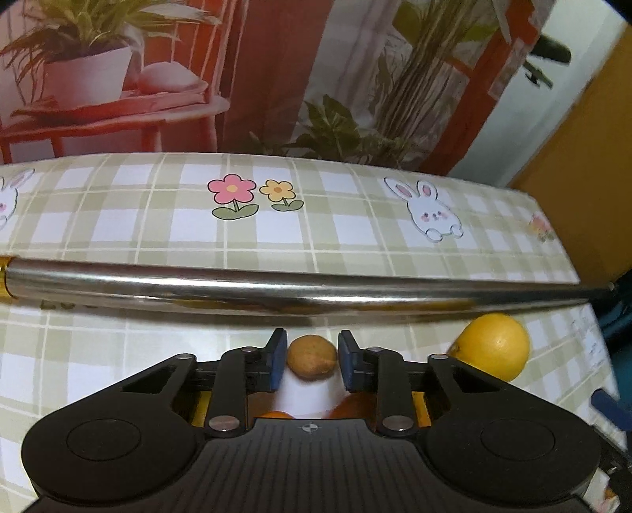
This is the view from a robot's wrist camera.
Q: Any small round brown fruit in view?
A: Yes
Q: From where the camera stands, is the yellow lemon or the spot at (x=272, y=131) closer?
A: The yellow lemon
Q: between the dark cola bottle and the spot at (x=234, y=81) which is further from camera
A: Not found
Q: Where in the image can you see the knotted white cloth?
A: Not in view
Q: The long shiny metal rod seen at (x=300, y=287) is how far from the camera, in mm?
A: Approximately 173 mm
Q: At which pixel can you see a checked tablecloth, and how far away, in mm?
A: (x=158, y=212), 204 mm
